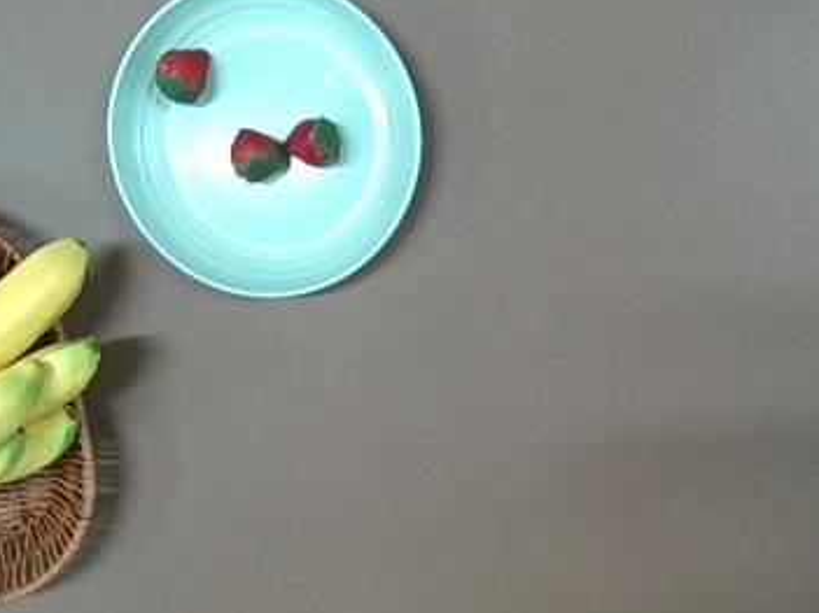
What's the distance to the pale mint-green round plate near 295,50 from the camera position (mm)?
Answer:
575 mm
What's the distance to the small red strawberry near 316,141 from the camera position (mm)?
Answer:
561 mm
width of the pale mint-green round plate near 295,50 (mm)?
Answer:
199 mm
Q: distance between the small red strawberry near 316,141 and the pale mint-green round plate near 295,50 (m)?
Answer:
0.066 m
